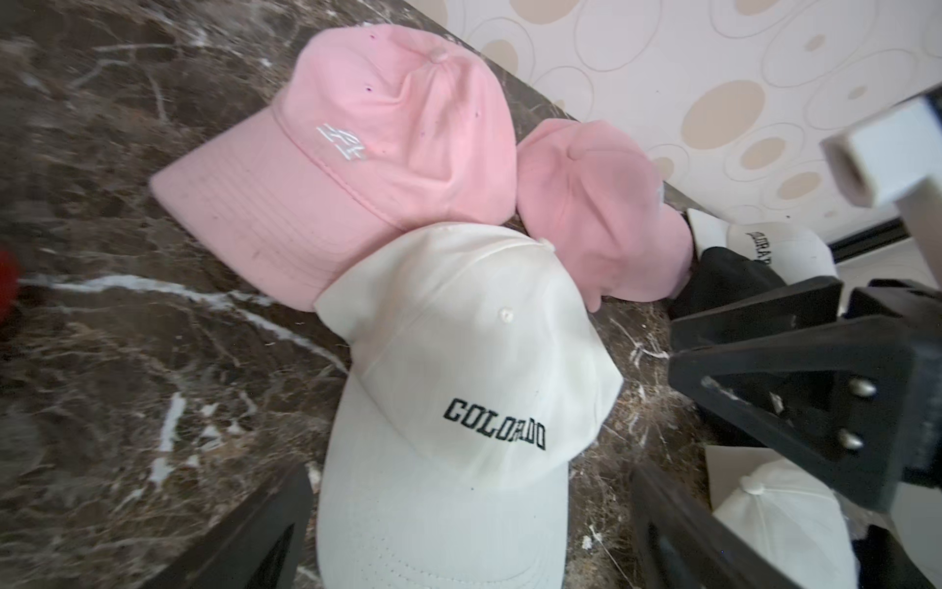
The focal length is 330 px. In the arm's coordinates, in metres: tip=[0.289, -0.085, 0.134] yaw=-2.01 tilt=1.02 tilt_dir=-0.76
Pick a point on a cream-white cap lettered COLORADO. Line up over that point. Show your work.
Cream-white cap lettered COLORADO: pixel (482, 389)
Going straight down, the gripper lands at: (375, 476)
Error right in the image ≈ 0.042 m
Error up in the image ≈ 0.040 m
Image right, in the arm's axes = (cos(yaw), sin(yaw)) = (cos(-2.01), sin(-2.01)) = (-0.425, -0.905)
Image up, in the arm's axes = (-sin(yaw), cos(yaw)) = (0.905, -0.425)
Move = error right * image right + error up * image up = 0.042 * (-0.425, -0.905) + 0.040 * (0.905, -0.425) = (0.018, -0.055) m
New position = tip + move = (0.289, -0.085) + (0.018, -0.055) = (0.307, -0.140) m
Length of the move = sqrt(0.018^2 + (-0.055)^2) = 0.058 m
Already lined up (within 0.02 m)? 0.058 >= 0.02, so no
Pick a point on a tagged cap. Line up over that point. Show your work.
Tagged cap: pixel (378, 150)
Going straight down, the gripper lands at: (375, 476)
Error right in the image ≈ -0.029 m
Error up in the image ≈ 0.189 m
Image right, in the arm's axes = (cos(yaw), sin(yaw)) = (cos(-2.01), sin(-2.01)) = (-0.425, -0.905)
Image up, in the arm's axes = (-sin(yaw), cos(yaw)) = (0.905, -0.425)
Move = error right * image right + error up * image up = -0.029 * (-0.425, -0.905) + 0.189 * (0.905, -0.425) = (0.183, -0.054) m
New position = tip + move = (0.289, -0.085) + (0.183, -0.054) = (0.472, -0.139) m
Length of the move = sqrt(0.183^2 + (-0.054)^2) = 0.191 m
Already lined up (within 0.02 m)? 0.191 >= 0.02, so no
